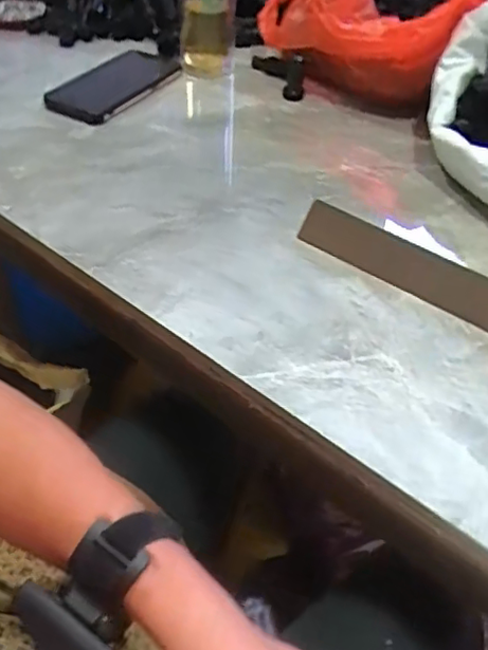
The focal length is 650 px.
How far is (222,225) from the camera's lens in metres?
0.585

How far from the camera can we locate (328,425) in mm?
419

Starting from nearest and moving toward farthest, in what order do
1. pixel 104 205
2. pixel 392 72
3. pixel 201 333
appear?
1. pixel 201 333
2. pixel 104 205
3. pixel 392 72

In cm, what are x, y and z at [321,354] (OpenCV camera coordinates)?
(5.6, 2.2, 46.8)

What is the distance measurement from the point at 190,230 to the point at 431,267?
0.207 metres

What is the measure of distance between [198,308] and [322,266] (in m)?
0.114

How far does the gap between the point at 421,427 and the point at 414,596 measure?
5.12 inches

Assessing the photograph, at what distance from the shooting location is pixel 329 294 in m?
0.521

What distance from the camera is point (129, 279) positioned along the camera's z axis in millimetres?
526

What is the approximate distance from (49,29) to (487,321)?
28.66 inches

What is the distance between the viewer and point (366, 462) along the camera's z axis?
39.9 cm

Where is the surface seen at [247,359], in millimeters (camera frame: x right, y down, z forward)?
(2, 26, 465)

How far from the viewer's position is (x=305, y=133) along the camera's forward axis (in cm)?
73.4

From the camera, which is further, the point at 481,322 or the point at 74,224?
the point at 74,224

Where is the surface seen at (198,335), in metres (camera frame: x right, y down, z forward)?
(-0.033, 0.009, 0.479)

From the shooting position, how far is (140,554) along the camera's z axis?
1.038 feet

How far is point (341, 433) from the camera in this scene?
0.415m

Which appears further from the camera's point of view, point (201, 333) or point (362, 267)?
point (362, 267)

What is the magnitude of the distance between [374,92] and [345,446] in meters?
0.471

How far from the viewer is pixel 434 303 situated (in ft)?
1.710

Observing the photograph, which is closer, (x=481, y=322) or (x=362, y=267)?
(x=481, y=322)

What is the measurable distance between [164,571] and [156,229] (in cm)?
33.2

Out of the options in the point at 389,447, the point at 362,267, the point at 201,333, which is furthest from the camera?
the point at 362,267
